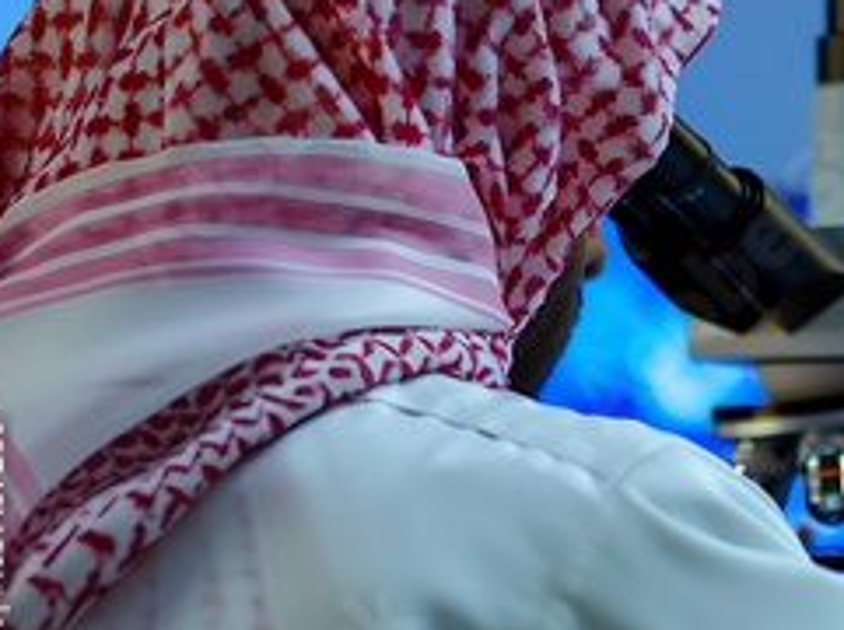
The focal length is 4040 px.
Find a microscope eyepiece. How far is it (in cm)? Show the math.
Pixel: (726, 243)
Opposite edges: (635, 183), (824, 306)
Size in the image = sqrt((824 - 635)**2 + (306 - 183)**2) = 225 px
Real size ~ 9.0 cm
Distance = focal length * real size / size in the image = 4040 * 9.0 / 225 = 161.6 cm
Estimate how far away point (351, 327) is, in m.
1.333
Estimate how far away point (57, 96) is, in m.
1.425
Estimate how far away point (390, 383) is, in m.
1.347
